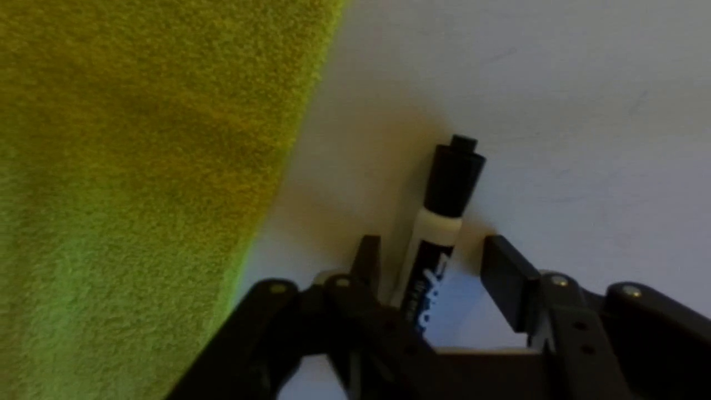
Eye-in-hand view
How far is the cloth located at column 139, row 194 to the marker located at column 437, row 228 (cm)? 11.1
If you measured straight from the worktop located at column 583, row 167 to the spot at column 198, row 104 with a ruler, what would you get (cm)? 14.6
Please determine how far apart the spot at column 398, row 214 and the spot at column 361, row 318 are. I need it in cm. 6.9
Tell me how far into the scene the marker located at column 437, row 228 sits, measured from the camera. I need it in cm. 15.1
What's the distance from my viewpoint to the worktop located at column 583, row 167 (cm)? 15.9
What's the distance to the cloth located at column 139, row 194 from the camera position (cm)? 15.1
